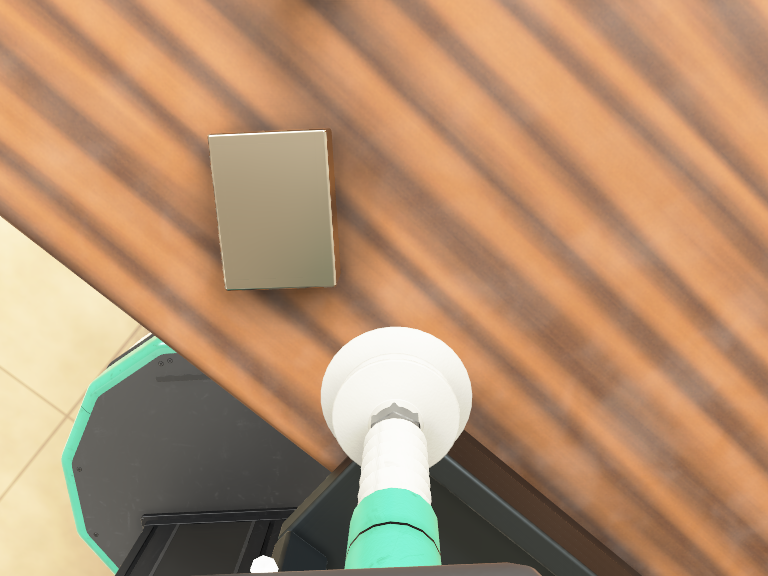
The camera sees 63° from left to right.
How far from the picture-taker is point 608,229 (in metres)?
0.385

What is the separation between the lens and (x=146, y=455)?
40.69 inches

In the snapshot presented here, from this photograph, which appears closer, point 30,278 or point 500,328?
point 500,328

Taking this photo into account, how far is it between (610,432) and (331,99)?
279mm

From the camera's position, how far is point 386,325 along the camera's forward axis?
40.5 centimetres

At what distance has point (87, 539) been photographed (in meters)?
1.080

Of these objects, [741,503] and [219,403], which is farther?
[219,403]

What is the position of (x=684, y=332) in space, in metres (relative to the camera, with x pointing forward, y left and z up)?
(0.401, -0.191, -0.028)

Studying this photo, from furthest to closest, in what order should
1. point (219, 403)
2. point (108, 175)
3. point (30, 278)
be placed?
point (30, 278) → point (219, 403) → point (108, 175)

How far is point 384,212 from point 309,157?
0.061m

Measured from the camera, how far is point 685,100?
0.364m

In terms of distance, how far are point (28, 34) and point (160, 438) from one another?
0.784 metres

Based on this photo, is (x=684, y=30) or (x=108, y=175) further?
(x=108, y=175)

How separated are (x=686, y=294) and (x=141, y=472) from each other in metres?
0.925

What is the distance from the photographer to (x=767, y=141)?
36.9 cm

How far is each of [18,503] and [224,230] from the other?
1.308 metres

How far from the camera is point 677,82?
0.361 meters

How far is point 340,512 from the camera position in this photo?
1.374 feet

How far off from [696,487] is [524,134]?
0.267 m

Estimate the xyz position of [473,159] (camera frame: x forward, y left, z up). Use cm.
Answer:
(37.6, -5.3, 7.6)

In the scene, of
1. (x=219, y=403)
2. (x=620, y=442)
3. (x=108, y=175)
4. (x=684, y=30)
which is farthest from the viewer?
(x=219, y=403)

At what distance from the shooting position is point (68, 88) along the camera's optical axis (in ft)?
1.217

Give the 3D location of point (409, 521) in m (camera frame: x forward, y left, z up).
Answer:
(0.117, -0.005, -0.043)
